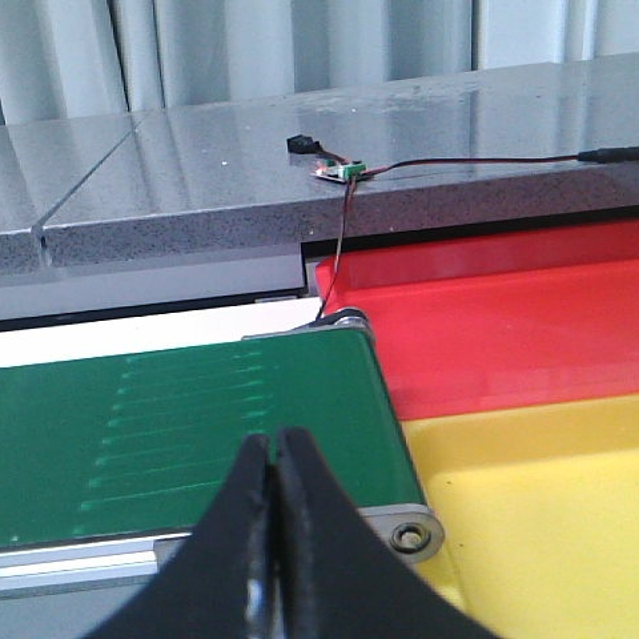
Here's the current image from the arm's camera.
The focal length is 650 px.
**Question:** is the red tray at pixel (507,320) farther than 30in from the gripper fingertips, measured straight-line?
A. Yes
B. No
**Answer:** B.

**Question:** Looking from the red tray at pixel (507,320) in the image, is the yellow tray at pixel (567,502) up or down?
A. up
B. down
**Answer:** B.

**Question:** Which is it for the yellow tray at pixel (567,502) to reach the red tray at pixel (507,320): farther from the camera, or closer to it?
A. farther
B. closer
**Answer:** A.

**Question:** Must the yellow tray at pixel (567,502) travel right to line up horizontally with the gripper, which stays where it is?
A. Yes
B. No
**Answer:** B.

